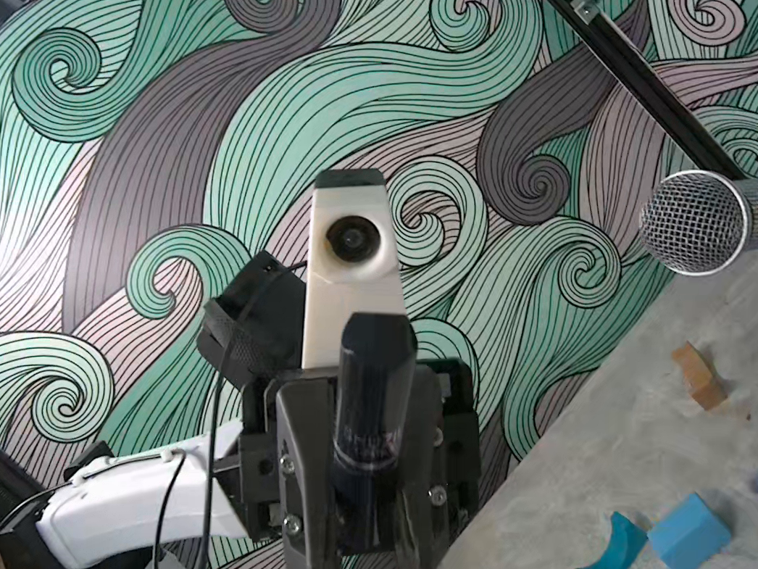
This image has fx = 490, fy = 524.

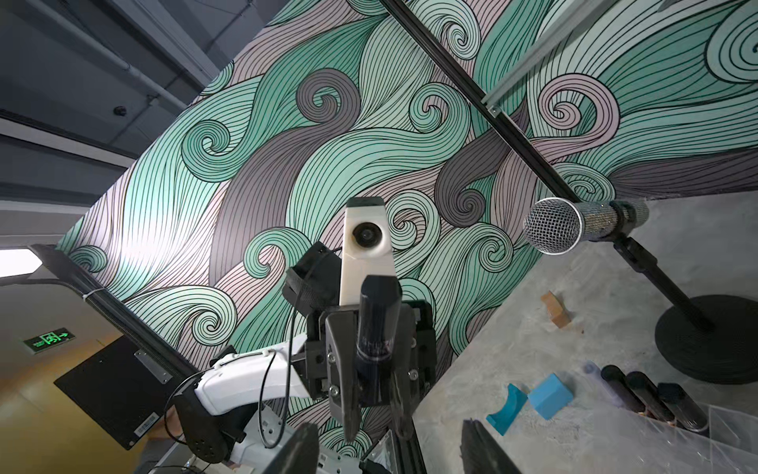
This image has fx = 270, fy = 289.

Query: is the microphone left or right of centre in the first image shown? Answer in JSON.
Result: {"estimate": "right"}
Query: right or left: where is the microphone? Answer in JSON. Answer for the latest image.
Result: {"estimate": "right"}
